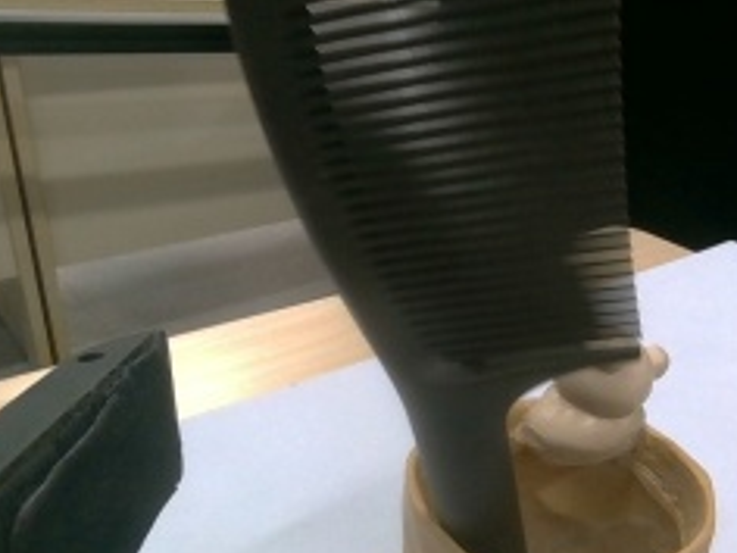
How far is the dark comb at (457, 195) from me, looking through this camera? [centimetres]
9.3 centimetres.
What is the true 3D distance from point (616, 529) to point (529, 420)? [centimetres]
4.4 centimetres.
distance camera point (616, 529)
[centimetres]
18.8 centimetres.
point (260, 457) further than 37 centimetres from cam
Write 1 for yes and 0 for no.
0
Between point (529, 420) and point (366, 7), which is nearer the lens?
Point (366, 7).
